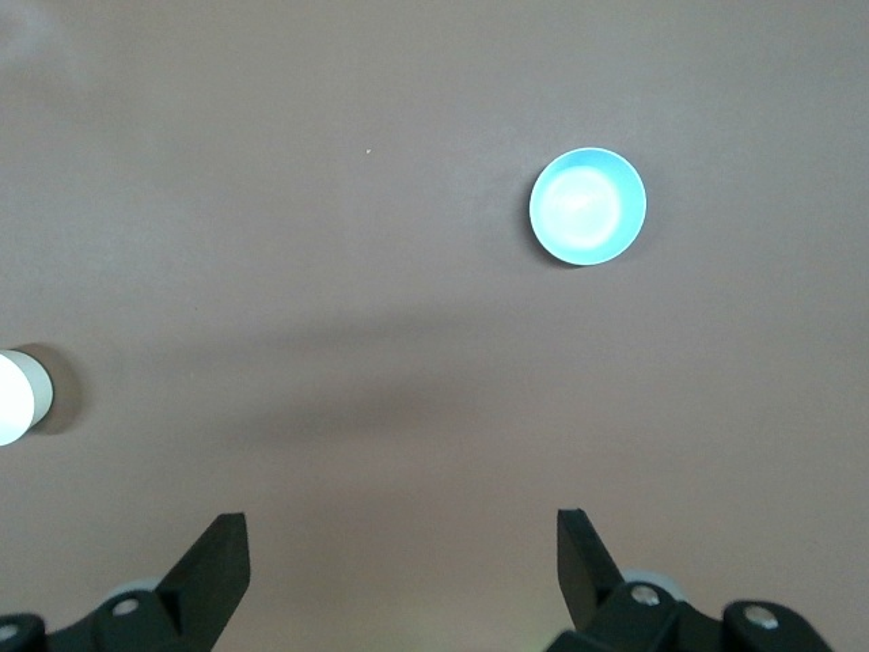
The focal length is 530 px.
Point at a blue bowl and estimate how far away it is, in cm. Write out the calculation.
Position in the image: (587, 204)
Opposite edges: (528, 207), (646, 207)
Size in pixels = 646 - 528 = 118 px
Physical size: about 12.3 cm
Depth = focal length * physical size / size in pixels = 530 * 12.3 / 118 = 55.2 cm
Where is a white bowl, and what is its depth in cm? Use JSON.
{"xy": [11, 398], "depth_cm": 60.4}
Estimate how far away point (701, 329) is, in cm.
59.6
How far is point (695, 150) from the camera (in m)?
0.566
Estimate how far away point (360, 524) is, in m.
0.662
